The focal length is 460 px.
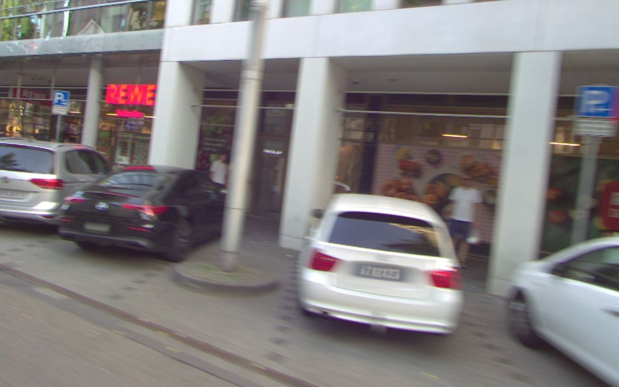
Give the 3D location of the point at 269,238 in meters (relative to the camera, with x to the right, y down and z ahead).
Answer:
(-0.93, 0.98, 10.31)

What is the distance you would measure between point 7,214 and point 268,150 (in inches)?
324

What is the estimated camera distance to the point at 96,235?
6.31 metres

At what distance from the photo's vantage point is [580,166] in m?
10.3

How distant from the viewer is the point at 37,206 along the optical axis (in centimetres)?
758

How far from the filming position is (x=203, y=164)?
15167 mm

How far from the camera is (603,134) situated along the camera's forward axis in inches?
257

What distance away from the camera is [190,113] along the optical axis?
11550mm

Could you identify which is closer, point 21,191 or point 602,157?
point 21,191

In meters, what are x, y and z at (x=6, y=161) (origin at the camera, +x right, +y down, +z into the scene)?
(-5.19, -0.52, 7.53)

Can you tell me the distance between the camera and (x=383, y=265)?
14.9 feet

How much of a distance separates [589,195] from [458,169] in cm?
273

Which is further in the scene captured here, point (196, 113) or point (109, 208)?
point (196, 113)

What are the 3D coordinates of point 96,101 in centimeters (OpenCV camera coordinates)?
(-638, -264, 1329)

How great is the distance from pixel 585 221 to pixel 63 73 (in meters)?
16.2

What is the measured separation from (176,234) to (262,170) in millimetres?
7832

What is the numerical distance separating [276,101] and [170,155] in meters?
4.16

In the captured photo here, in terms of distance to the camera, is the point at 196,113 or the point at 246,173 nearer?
the point at 246,173

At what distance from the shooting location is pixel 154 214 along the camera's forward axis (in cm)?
647

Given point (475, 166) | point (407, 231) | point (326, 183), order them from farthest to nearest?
1. point (475, 166)
2. point (326, 183)
3. point (407, 231)

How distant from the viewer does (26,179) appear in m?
7.49

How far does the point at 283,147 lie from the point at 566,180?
27.2ft

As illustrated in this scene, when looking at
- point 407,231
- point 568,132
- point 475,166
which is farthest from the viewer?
point 475,166
